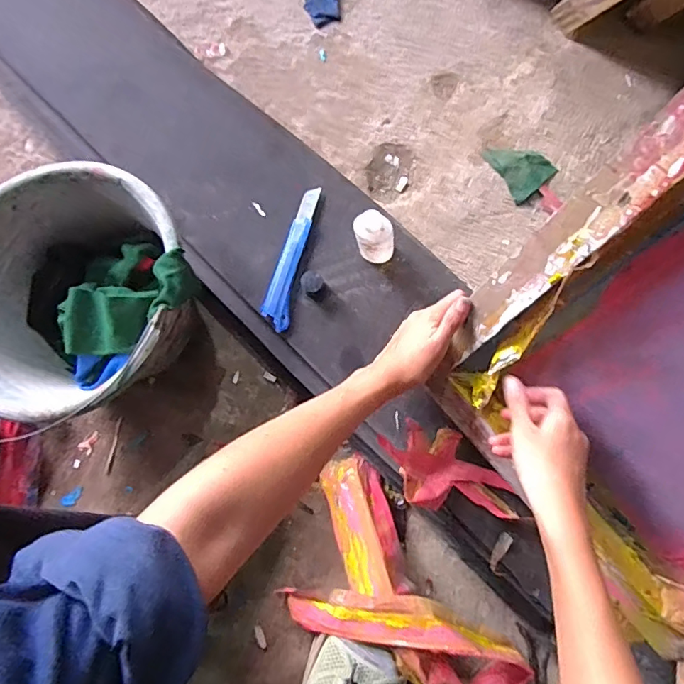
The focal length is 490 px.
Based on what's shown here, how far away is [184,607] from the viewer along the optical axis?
0.789ft

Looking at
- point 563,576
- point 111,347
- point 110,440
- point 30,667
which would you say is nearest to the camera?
point 30,667

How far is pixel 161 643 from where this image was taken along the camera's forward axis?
231 millimetres

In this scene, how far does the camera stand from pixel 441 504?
51.8 cm

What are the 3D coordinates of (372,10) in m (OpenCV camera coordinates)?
(0.044, -0.485, 0.695)

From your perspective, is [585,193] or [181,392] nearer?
[585,193]

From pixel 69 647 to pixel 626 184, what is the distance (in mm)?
386

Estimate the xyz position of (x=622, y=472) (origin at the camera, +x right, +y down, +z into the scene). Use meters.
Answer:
(0.256, 0.118, 0.445)

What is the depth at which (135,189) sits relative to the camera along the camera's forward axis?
497 millimetres

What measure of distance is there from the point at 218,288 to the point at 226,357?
90mm

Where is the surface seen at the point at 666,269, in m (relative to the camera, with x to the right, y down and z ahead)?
(0.237, -0.053, 0.346)

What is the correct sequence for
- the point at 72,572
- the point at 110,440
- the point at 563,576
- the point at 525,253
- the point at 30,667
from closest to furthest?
1. the point at 30,667
2. the point at 72,572
3. the point at 563,576
4. the point at 525,253
5. the point at 110,440

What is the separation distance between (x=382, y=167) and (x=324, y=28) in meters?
0.23

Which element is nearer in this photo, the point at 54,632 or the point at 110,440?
the point at 54,632

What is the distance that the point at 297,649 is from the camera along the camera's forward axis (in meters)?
0.56

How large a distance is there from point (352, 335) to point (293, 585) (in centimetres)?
28.7

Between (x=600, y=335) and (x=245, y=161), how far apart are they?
43.7 cm

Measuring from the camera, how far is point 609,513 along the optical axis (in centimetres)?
47.3

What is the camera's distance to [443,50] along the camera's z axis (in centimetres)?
67.5

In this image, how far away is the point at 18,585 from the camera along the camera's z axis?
0.23 m

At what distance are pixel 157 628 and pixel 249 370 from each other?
0.40 metres

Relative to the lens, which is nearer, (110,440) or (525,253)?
(525,253)

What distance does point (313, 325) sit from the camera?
562mm
